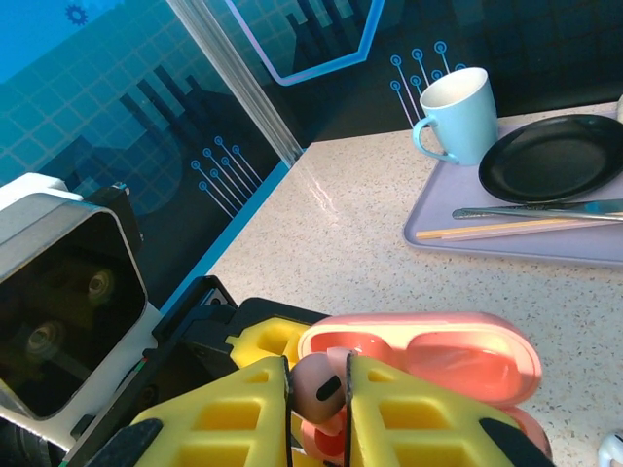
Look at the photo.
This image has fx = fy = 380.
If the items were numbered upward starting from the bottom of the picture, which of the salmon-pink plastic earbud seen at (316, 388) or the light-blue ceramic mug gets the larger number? the light-blue ceramic mug
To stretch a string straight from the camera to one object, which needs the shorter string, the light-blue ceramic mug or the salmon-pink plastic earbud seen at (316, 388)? the salmon-pink plastic earbud
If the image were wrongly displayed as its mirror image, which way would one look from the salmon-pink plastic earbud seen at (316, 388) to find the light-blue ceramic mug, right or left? left
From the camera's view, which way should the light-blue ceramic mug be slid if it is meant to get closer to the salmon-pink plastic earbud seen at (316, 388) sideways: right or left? left
